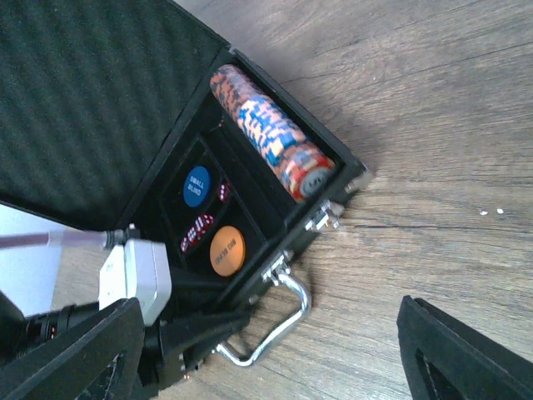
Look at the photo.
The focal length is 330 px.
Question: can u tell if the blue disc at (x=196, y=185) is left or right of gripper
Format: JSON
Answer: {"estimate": "left"}

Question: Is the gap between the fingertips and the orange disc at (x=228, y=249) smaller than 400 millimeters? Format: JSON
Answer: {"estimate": true}

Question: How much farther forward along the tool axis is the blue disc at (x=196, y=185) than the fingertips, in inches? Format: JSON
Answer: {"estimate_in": 10.7}

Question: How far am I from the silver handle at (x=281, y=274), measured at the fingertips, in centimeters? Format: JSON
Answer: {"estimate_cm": 15.4}

